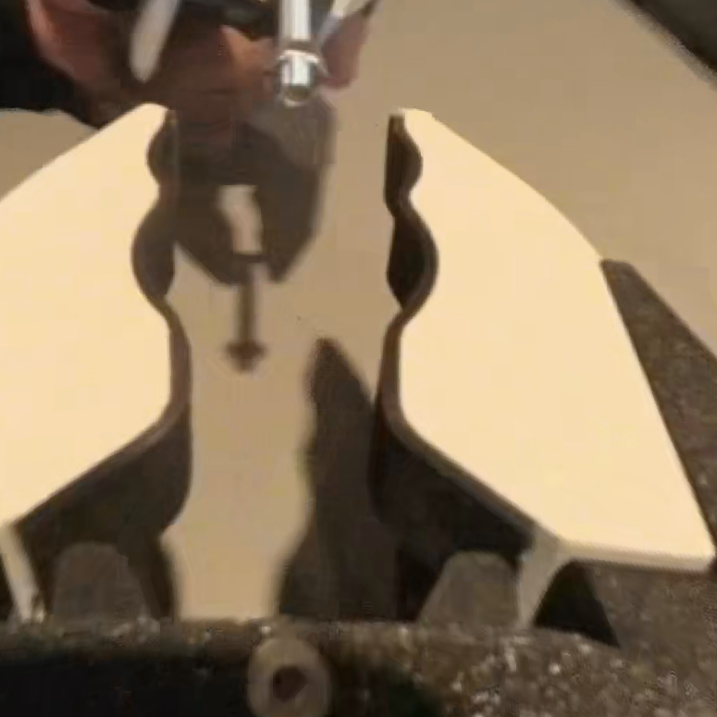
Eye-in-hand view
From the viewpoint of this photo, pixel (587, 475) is 7 centimeters away.
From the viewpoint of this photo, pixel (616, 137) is 31 centimeters away.
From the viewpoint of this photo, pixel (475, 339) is 8 centimeters away.
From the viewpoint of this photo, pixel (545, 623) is 8 centimeters away.
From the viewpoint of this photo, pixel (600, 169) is 30 centimeters away.
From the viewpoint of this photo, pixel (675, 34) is 39 centimeters away.
